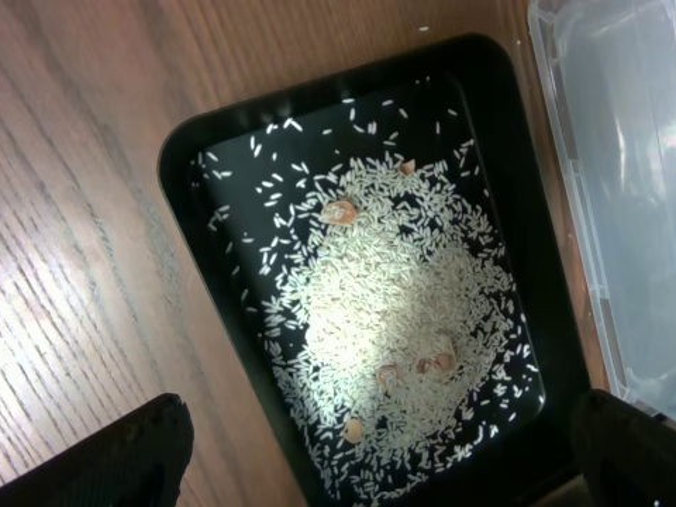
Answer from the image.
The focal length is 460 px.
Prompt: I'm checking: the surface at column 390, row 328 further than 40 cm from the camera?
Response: No.

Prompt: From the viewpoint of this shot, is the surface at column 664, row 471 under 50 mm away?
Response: No.

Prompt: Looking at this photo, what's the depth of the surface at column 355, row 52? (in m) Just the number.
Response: 0.258

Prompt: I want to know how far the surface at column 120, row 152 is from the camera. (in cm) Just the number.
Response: 23.8

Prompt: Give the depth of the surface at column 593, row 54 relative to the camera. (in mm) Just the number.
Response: 289

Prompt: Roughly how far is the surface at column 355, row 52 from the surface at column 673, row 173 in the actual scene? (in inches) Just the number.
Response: 9.9

